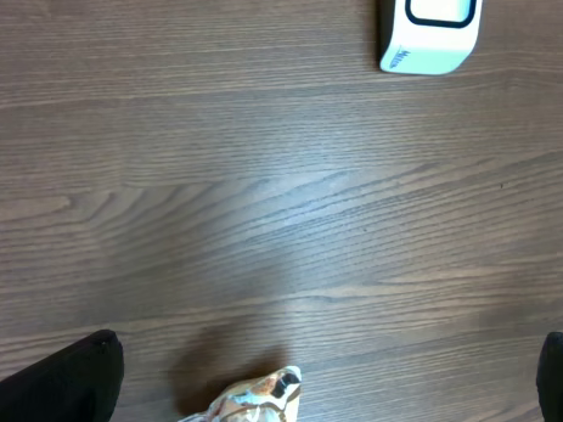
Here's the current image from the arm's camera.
What is the distance between the camera and point x=331, y=166?
The depth is 418mm.
How long would a straight line from point x=236, y=68 to point x=416, y=326 be?
~334mm
Give me the depth of point x=157, y=388.
The camera is 392mm from point x=157, y=388.
Need depth of point x=236, y=68 from the camera.
416mm from the camera.
Estimate the distance that separates point x=383, y=51 and point x=331, y=166.
The distance is about 131mm.
